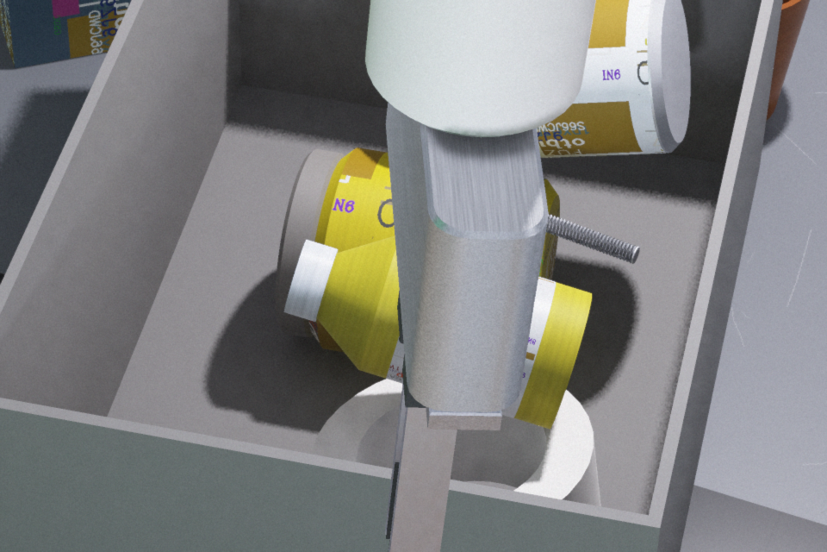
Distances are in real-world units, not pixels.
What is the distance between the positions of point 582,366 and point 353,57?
0.205m

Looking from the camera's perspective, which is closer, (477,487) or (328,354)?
(477,487)

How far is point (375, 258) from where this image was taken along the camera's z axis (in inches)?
44.85

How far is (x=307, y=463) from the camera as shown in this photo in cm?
103.6

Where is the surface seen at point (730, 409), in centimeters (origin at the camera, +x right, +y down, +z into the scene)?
(14.0, 5.9, 129.0)

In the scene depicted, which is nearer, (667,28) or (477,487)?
(477,487)

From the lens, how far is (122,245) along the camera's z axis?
1.251 meters

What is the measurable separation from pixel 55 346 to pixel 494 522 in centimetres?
22.7

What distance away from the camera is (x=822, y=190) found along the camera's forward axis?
1.392 meters

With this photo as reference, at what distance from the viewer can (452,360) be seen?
2.286 feet

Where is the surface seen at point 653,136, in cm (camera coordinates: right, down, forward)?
(10.1, -5.9, 123.3)

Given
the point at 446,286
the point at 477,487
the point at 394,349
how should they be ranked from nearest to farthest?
the point at 446,286 < the point at 477,487 < the point at 394,349

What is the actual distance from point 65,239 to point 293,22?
27.4 centimetres

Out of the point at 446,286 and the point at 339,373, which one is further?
the point at 339,373

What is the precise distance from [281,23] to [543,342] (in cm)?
32.8

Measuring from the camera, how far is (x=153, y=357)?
130.1cm

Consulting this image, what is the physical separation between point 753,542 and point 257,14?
14.23 inches

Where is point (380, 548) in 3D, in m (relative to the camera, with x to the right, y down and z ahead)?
(-0.012, 0.099, 1.060)

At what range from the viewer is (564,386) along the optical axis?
1.131 meters

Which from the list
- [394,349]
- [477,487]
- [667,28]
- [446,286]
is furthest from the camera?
[667,28]

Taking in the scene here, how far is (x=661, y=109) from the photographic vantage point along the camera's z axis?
122.4 cm

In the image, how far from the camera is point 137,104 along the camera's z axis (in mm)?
1235

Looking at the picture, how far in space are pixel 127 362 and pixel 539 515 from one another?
32.1cm
